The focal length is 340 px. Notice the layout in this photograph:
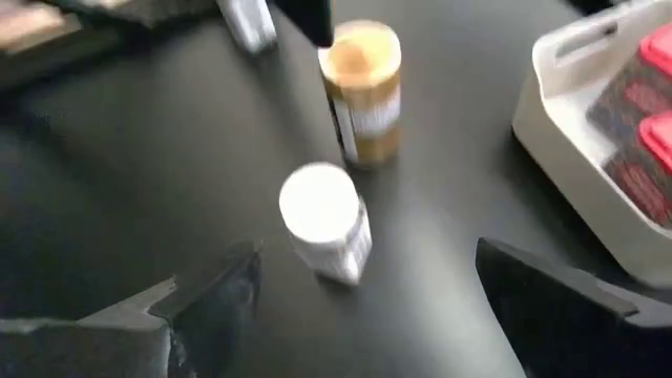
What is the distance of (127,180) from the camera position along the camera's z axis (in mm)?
379

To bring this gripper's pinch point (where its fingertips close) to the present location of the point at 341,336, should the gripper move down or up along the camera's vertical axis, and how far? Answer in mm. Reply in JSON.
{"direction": "down", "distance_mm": 96}

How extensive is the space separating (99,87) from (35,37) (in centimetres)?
13.8

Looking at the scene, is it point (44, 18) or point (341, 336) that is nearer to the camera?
point (341, 336)

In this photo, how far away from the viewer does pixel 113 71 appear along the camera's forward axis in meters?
0.478

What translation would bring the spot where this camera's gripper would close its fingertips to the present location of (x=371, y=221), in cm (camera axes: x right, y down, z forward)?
(2.2, 0.8, 20.2)

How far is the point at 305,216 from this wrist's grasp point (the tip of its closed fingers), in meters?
0.099

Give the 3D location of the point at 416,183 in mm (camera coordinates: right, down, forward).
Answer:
(76, -8, 323)

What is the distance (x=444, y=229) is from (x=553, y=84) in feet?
0.546

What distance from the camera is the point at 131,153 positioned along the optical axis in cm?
39.7

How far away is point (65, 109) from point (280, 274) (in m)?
0.395

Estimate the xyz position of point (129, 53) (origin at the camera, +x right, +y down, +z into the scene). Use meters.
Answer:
(-0.299, -0.201, 0.492)

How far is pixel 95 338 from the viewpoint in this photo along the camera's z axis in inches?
1.75

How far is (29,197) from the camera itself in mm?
389

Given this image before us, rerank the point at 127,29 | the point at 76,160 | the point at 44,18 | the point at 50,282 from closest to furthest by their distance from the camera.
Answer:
the point at 50,282 → the point at 76,160 → the point at 127,29 → the point at 44,18

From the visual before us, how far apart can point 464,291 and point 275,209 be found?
0.600ft

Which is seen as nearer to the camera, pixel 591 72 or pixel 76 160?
pixel 591 72

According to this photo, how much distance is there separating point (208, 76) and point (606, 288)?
1.525 feet

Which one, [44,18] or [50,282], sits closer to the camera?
[50,282]

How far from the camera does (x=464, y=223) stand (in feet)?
0.976

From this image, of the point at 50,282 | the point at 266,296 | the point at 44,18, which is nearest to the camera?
the point at 266,296

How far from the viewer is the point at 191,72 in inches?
17.69

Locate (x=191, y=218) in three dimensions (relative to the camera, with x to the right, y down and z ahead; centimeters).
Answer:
(-14.4, 2.8, 34.2)

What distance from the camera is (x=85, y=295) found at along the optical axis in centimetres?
32.0

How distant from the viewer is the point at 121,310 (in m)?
0.062

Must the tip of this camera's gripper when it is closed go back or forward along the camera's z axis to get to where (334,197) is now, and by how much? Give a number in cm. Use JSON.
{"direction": "forward", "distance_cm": 9.8}

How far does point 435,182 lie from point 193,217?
9.42 inches
